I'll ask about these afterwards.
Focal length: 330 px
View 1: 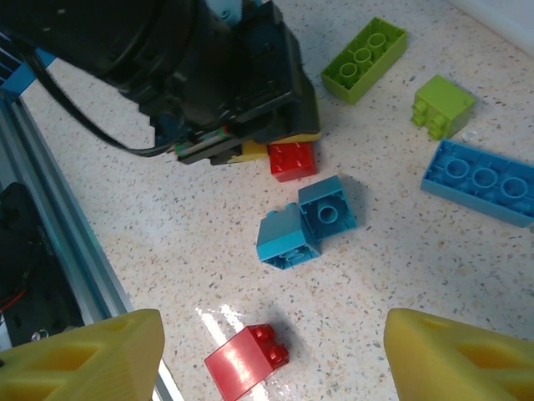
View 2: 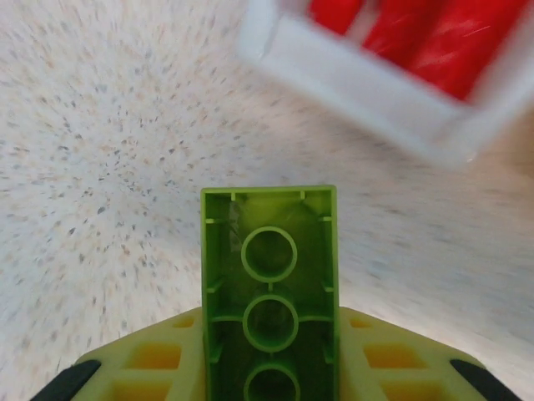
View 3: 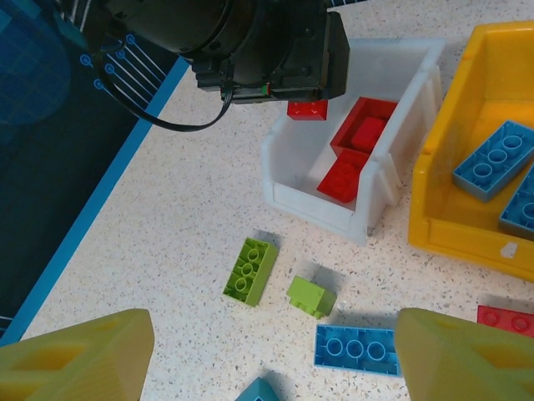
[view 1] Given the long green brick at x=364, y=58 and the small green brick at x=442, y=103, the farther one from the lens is the long green brick.
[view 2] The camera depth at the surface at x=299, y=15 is 18.3 cm.
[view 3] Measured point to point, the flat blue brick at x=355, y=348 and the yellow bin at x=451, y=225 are 11.7 cm apart.
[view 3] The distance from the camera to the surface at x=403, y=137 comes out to 27.0 cm.
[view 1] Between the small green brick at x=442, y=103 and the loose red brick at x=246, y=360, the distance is 20.6 cm.
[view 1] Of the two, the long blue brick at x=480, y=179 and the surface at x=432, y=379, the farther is the long blue brick at x=480, y=179.
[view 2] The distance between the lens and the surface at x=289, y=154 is 18.1 cm.
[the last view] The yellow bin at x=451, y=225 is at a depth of 23.3 cm.
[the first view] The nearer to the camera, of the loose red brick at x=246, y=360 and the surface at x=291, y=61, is the surface at x=291, y=61.
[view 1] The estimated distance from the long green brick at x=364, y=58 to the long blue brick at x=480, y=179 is 12.7 cm.
